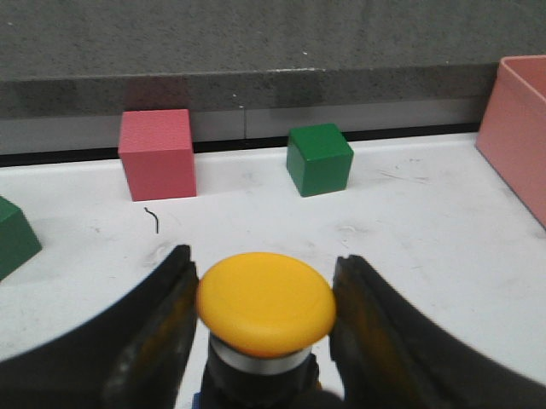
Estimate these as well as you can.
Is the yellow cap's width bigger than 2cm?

Yes.

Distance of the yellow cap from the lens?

10.2cm.

